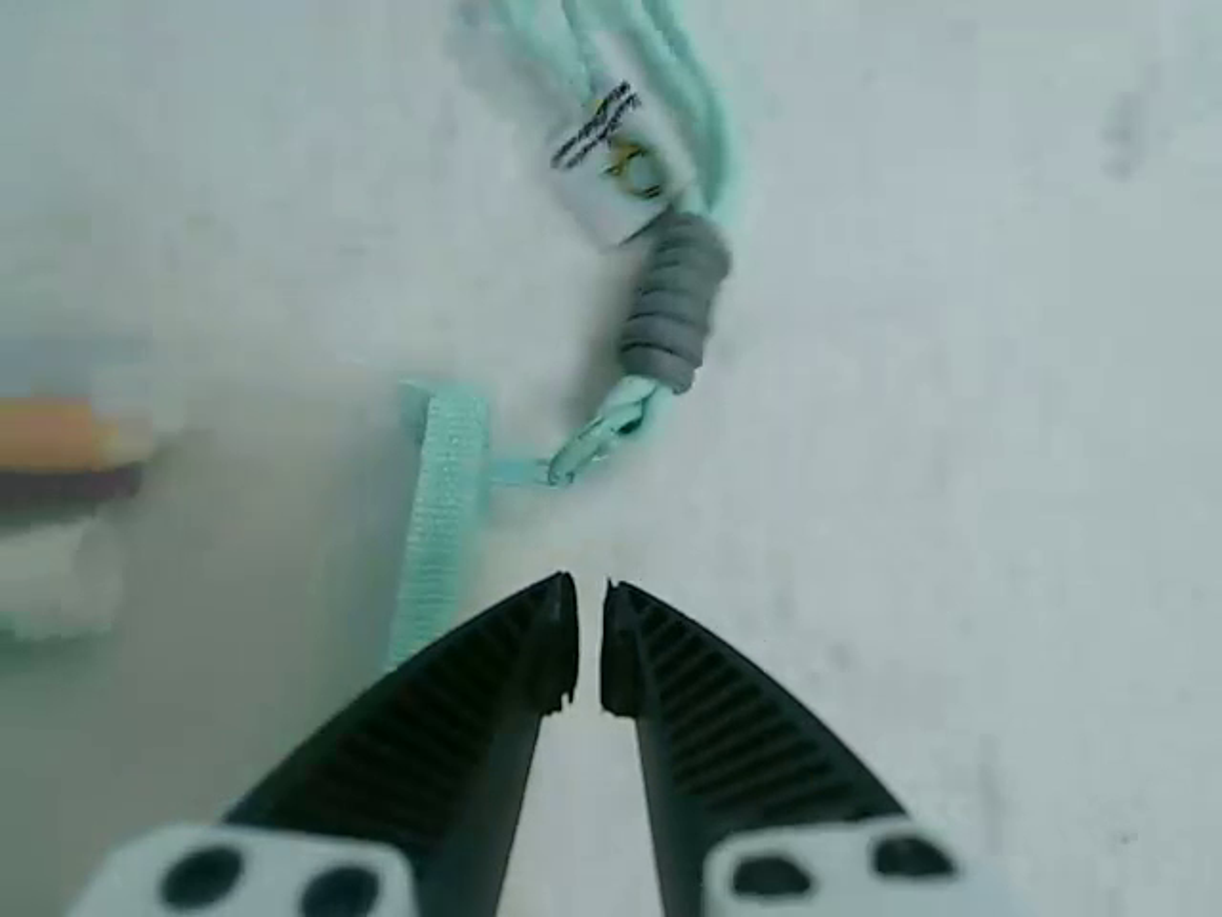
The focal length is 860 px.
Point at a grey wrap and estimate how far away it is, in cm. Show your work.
Position in the image: (663, 335)
Opposite edges: (639, 287), (710, 312)
Span in pixels = √((710 - 639)² + (312 - 287)²) = 75 px
Physical span ≈ 1.8 cm
Depth = focal length × physical span / span in pixels = 860 × 1.8 / 75 = 20.6 cm
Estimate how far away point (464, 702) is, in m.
0.105
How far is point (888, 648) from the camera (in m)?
0.192
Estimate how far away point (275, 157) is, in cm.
20.3
